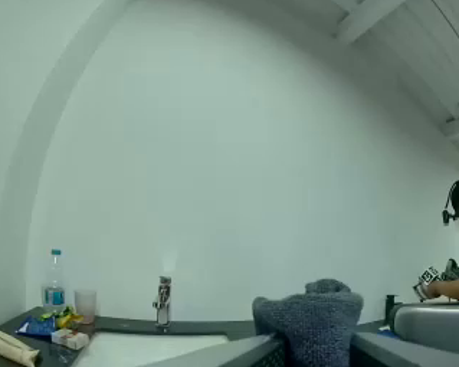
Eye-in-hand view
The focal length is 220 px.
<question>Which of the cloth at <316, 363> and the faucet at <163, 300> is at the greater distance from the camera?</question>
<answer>The faucet lies farther out.</answer>
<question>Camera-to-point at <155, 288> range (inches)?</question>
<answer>Estimated at 30.2 inches.</answer>
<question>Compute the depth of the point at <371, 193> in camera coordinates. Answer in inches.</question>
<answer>The camera is 45.0 inches from the point at <371, 193>.</answer>
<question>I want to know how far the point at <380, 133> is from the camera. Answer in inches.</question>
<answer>Somewhere near 51.9 inches.</answer>
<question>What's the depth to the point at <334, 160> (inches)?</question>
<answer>Depth: 44.3 inches.</answer>
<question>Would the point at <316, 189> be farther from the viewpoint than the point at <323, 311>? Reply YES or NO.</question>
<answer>YES</answer>
